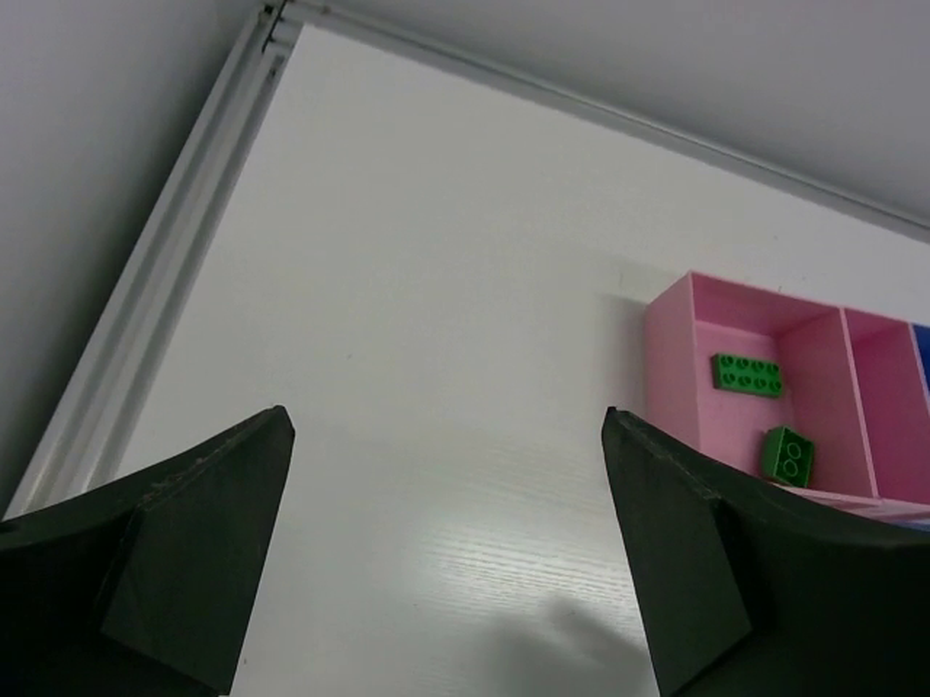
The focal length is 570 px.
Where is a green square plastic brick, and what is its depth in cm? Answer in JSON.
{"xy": [737, 373], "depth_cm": 49.7}
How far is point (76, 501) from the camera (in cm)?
8.8
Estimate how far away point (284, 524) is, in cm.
36.9
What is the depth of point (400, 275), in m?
0.459
